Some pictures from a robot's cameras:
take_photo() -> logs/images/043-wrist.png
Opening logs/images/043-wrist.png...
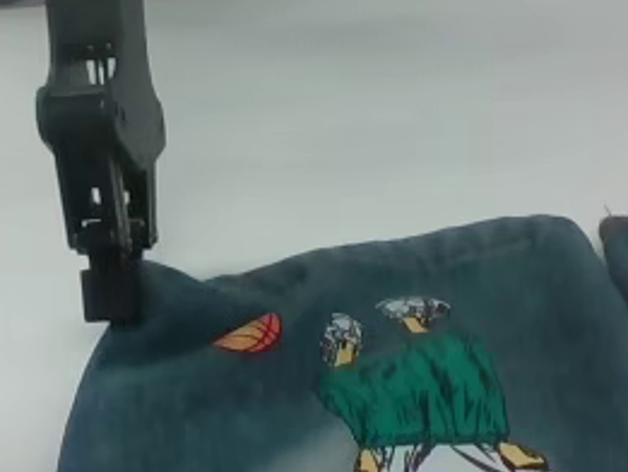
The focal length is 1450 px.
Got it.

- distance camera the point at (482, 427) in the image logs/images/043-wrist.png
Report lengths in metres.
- 0.453 metres.
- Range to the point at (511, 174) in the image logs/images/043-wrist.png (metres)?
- I'd estimate 0.602 metres.
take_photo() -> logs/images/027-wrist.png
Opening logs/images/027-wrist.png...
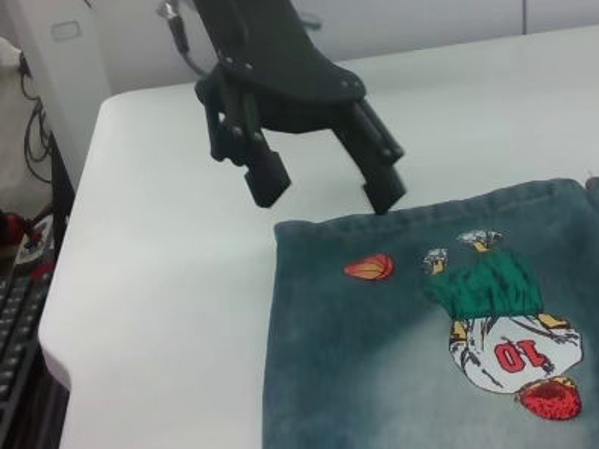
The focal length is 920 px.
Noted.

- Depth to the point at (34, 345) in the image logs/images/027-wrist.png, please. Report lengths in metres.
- Estimated at 0.791 metres.
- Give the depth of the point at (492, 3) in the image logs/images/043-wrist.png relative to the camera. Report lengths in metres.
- It's about 0.778 metres away.
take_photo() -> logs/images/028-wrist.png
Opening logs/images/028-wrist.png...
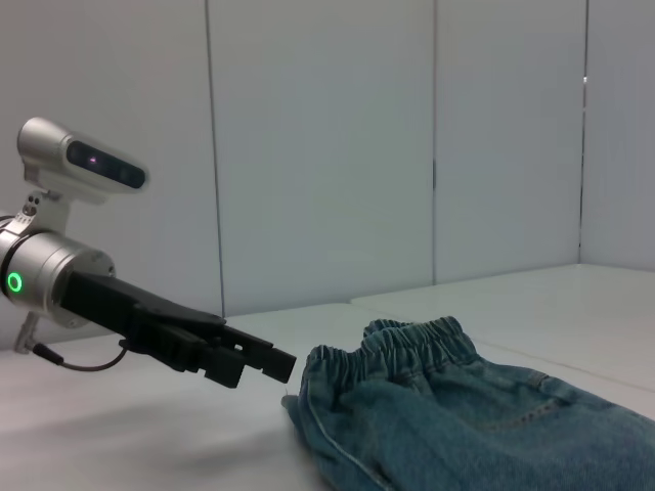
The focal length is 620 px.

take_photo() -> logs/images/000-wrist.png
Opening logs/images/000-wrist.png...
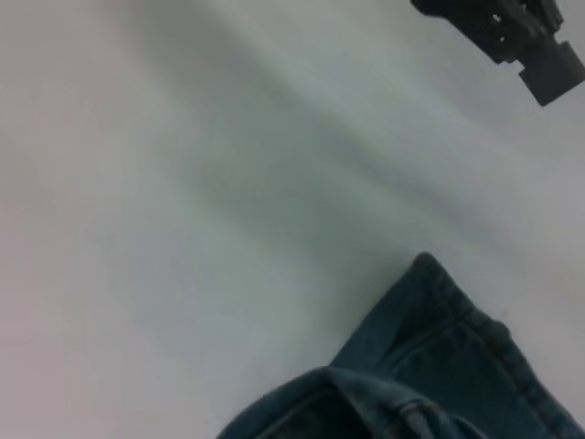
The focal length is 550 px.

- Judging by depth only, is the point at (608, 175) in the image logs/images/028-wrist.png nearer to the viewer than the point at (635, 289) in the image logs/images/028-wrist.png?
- No.
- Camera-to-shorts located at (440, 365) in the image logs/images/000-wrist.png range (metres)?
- It's roughly 0.292 metres from the lens.
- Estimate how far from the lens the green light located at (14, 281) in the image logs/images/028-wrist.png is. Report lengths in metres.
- The depth is 0.456 metres.
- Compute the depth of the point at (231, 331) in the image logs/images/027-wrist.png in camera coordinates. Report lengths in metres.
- It's 0.470 metres away.
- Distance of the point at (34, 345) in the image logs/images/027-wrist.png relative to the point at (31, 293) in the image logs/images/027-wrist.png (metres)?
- Close to 0.088 metres.
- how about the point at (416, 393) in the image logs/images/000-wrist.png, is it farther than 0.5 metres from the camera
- No.
